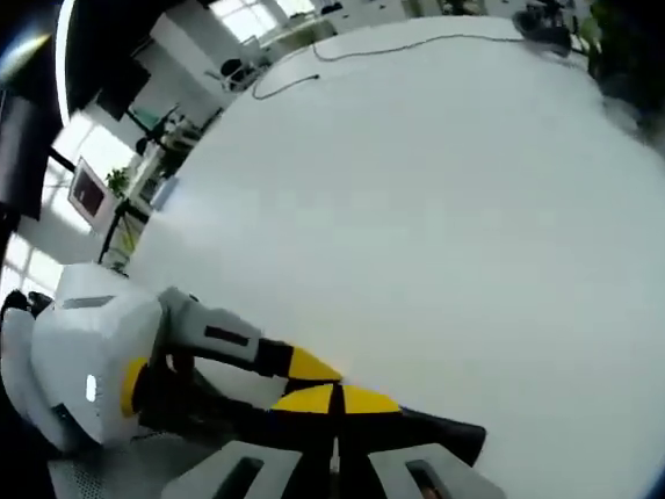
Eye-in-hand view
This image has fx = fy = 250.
(1) Depth comparison between the spot at (457,345) and the spot at (389,270): which is farther? Answer in JSON.
Solution: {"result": "spot at (389,270)"}
(2) Depth comparison between the spot at (352,306) and the spot at (325,176): which is farther? Answer in JSON.
Solution: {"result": "spot at (325,176)"}
(3) Depth comparison between the spot at (460,240) and the spot at (388,410): which is farther? Answer in JSON.
Solution: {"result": "spot at (460,240)"}
(4) Camera distance of the spot at (267,389)? Give it in cm. Answer in JSON.
Solution: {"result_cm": 18.5}
(5) Determine the distance from the spot at (457,345) to the spot at (460,240). Give it in cm. Answer in JSON.
Solution: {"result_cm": 8.0}
